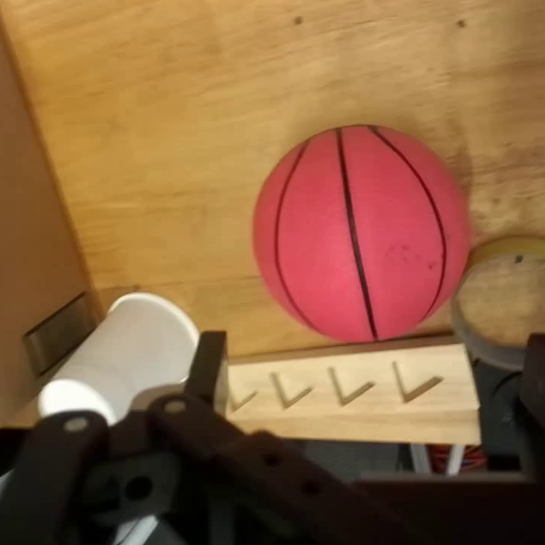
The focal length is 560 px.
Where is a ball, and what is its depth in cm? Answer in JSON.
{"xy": [362, 232], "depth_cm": 27.0}
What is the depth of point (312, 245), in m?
0.279
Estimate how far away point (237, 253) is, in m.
0.411
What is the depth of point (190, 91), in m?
0.371
